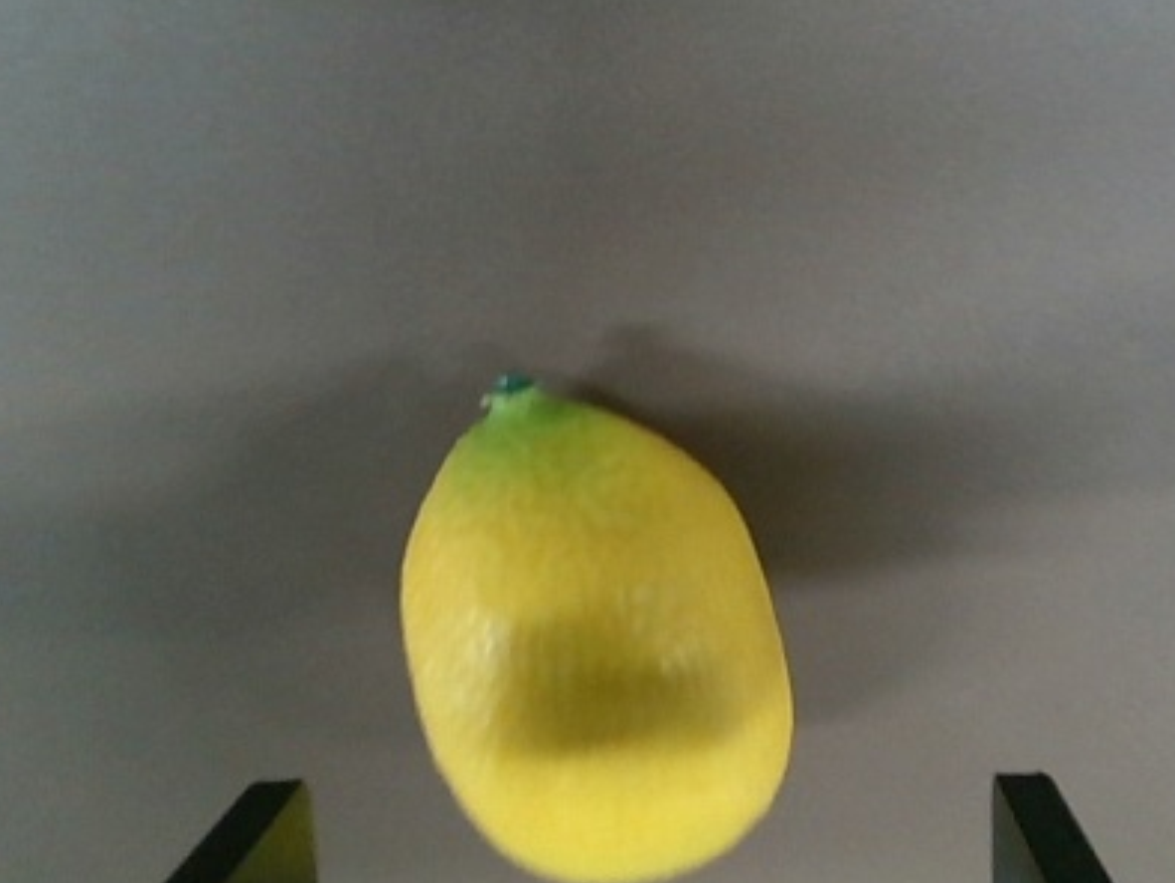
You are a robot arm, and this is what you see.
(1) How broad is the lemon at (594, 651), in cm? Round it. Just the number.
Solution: 6
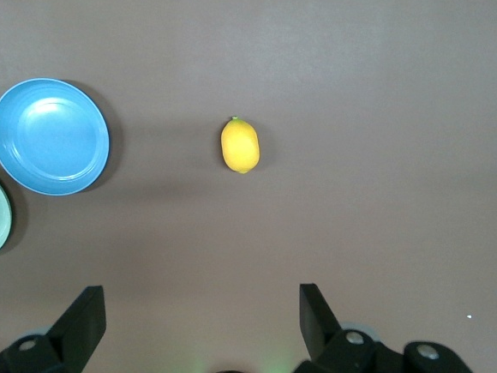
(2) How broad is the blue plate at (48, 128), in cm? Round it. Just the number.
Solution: 20
